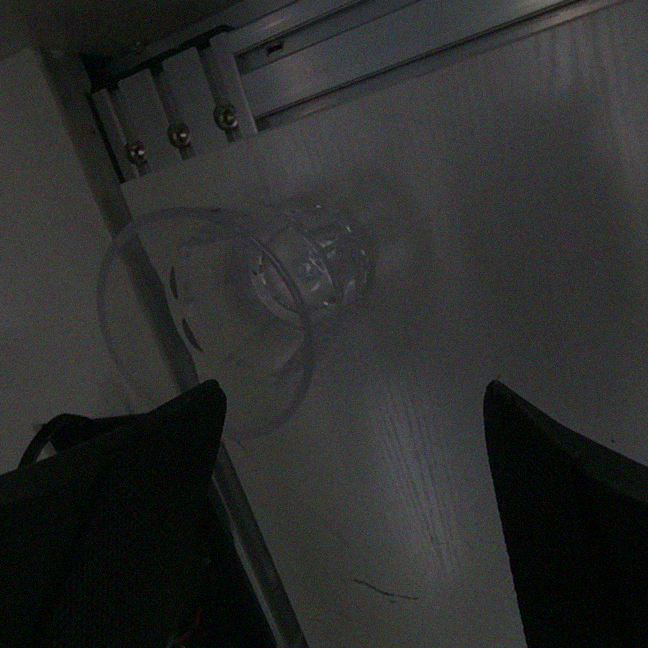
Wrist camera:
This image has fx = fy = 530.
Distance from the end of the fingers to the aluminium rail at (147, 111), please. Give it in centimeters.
20.6

